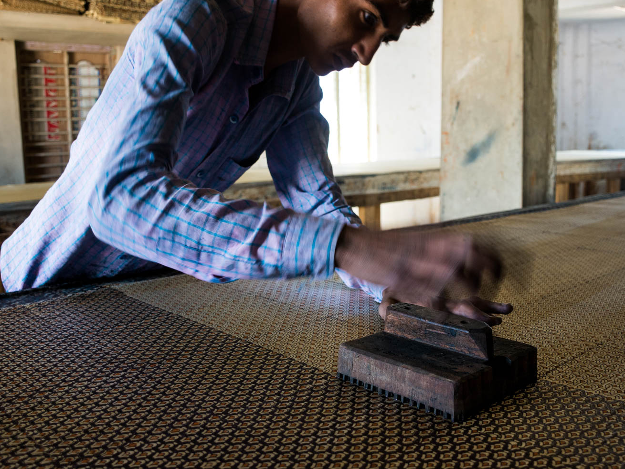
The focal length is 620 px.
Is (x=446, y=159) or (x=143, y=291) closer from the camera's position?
(x=143, y=291)

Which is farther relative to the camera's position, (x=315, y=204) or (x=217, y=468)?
(x=315, y=204)

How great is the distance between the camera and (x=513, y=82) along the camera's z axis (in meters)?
3.65

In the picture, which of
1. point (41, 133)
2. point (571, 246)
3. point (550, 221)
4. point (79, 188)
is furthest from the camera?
point (41, 133)

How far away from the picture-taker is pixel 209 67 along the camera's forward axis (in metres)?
1.16

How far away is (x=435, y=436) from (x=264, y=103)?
3.04ft

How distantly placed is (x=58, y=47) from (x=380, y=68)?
567cm

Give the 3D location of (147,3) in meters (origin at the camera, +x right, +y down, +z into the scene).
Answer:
(-1.37, -1.92, 5.32)

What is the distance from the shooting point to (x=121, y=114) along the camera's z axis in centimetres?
93

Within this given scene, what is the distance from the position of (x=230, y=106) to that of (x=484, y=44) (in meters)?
2.81

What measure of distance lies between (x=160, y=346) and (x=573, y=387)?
684 mm

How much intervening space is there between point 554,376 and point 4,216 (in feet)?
10.5

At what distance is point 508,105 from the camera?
12.1 feet

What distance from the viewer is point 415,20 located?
48.6 inches

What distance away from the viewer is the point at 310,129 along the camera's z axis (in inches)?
62.6

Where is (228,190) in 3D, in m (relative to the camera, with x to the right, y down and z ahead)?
(-0.54, -0.28, 4.03)

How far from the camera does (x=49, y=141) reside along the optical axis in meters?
6.07

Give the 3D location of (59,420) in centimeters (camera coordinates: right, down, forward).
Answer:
(-33, 24, 82)

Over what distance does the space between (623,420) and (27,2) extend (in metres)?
5.18

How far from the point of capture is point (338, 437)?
2.48 feet

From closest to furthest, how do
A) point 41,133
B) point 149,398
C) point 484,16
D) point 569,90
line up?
point 149,398 < point 484,16 < point 41,133 < point 569,90

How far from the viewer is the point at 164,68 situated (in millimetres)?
968

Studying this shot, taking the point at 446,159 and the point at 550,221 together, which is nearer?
the point at 550,221
